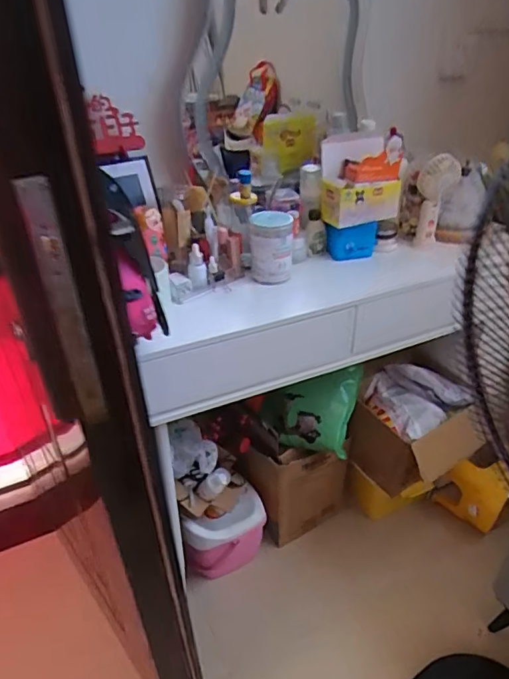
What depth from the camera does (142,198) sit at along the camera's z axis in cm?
107.5

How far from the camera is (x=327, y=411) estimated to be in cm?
111.5

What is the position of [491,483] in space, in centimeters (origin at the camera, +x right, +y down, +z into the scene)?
(60.3, 36.7, 125.1)

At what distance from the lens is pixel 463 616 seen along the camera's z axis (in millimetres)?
1145

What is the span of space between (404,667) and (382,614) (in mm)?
124

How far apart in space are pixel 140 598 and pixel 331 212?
2.878 feet

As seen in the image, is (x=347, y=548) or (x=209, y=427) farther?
(x=347, y=548)

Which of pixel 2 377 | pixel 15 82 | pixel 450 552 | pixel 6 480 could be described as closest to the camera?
pixel 15 82

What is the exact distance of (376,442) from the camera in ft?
3.710

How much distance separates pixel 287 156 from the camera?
1308 millimetres

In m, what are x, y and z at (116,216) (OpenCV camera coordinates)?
(-0.142, -0.125, 0.549)

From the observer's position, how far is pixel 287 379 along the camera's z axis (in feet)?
3.211

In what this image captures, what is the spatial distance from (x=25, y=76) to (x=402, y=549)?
1.302 metres

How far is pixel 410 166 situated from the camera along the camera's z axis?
1180 millimetres

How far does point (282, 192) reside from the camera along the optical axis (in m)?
1.140

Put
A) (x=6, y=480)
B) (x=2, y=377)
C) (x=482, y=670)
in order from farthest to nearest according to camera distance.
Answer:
(x=6, y=480), (x=2, y=377), (x=482, y=670)

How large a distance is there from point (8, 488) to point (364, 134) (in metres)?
1.390

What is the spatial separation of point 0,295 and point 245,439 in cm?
66.5

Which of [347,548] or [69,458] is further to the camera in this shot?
[69,458]

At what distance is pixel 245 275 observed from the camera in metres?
1.054

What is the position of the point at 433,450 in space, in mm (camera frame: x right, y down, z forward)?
(405, 251, 1125)

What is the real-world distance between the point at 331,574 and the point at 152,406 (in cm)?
73.6

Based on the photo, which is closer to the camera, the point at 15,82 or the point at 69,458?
the point at 15,82
